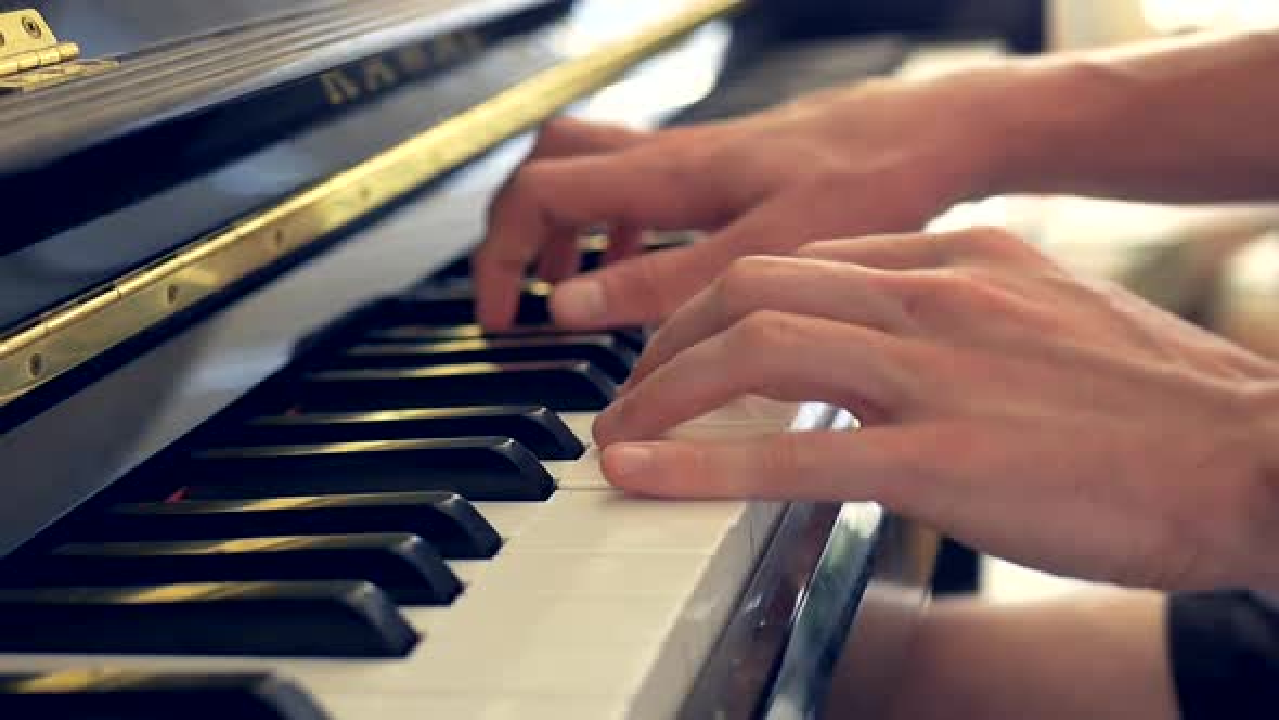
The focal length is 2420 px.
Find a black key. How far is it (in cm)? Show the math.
Location: (252, 564)
Endpoints: (14, 569), (456, 577)
Span in pixels = √((456 - 14)² + (577 - 569)²) = 442 px
Actual span ≈ 9.0 cm
Distance from the camera = focal length · actual span / span in pixels = 2420 · 9.0 / 442 = 49.3 cm
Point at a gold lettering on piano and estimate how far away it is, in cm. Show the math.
Location: (397, 66)
Endpoints: (324, 92), (482, 37)
Span in pixels = √((482 - 324)² + (92 - 37)²) = 167 px
Actual span ≈ 4.5 cm
Distance from the camera = focal length · actual span / span in pixels = 2420 · 4.5 / 167 = 65.2 cm
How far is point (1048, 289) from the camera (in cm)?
54.1
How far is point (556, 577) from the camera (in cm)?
48.2
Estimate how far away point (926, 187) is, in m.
0.664
